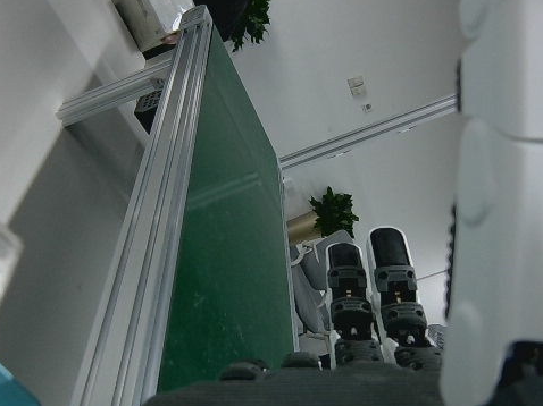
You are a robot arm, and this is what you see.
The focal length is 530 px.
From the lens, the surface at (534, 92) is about seven centimetres away.
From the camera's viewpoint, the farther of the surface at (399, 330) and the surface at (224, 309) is the surface at (224, 309).
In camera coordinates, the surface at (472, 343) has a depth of seven centimetres.
